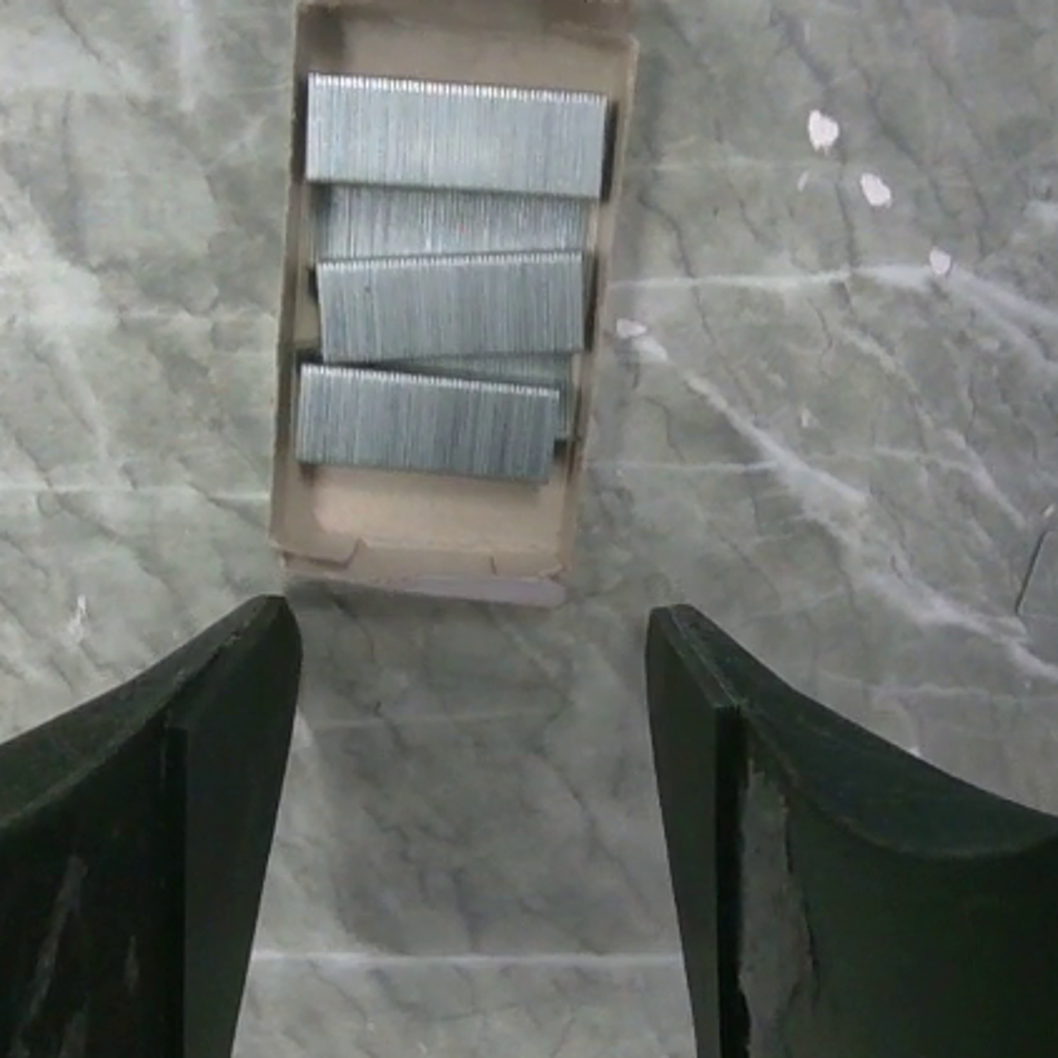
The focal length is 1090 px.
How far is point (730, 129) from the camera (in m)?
0.140
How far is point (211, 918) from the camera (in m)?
0.108
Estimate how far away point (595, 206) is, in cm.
14.1
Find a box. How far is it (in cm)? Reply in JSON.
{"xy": [402, 16], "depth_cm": 13.2}
